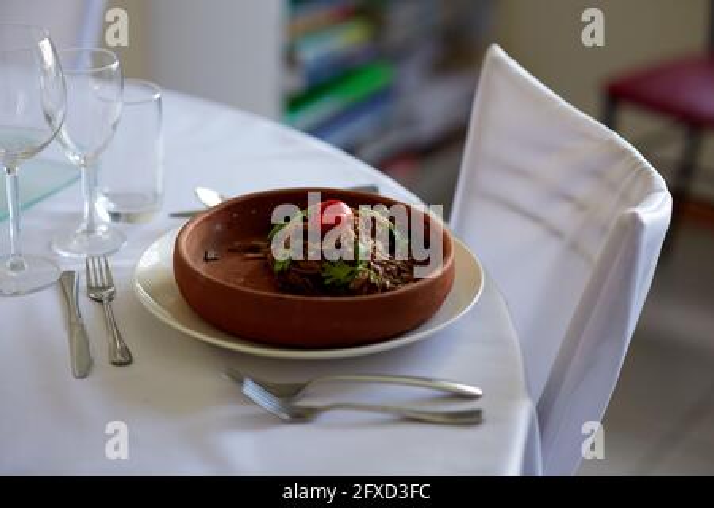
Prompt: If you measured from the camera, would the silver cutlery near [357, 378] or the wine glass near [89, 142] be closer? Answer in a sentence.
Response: The closer one is the silver cutlery.

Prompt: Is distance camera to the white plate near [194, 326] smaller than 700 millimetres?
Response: Nope.

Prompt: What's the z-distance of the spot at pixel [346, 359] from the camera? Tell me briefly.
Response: Close to 1211 millimetres.

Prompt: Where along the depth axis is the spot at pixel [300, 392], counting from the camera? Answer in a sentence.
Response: The depth is 1162 millimetres.

